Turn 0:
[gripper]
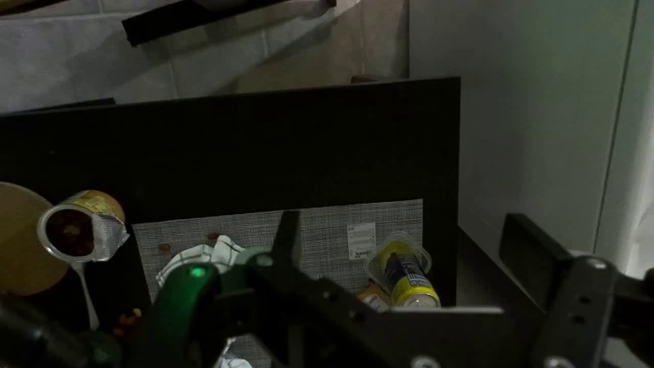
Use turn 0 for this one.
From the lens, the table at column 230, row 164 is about 547 millimetres away.
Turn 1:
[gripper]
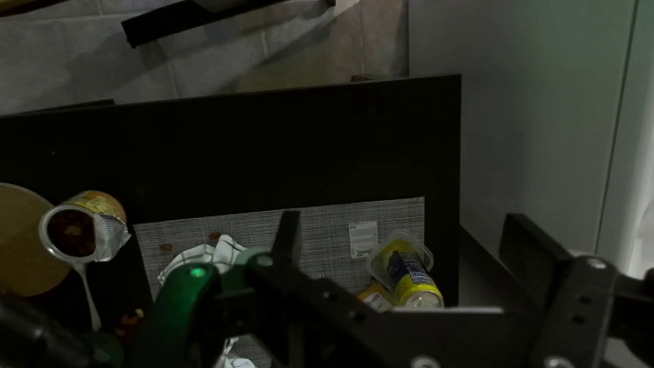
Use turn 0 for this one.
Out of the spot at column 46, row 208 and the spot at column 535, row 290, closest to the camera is the spot at column 535, row 290.
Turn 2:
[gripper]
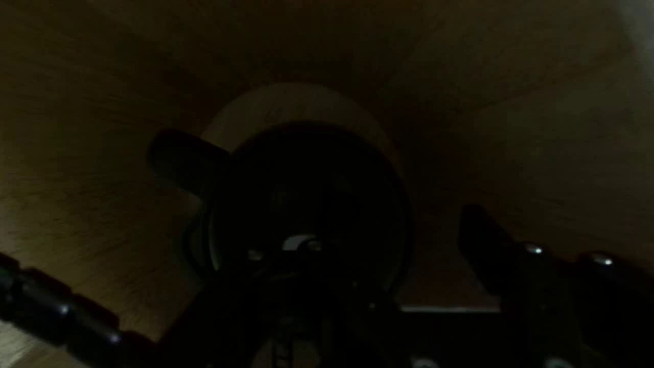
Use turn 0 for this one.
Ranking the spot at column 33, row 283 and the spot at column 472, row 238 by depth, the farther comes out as the spot at column 472, row 238.
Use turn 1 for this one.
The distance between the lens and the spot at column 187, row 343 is 82 millimetres.
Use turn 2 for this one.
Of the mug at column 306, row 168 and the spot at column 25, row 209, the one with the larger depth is the spot at column 25, row 209.
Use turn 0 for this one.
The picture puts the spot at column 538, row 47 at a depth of 557 millimetres.
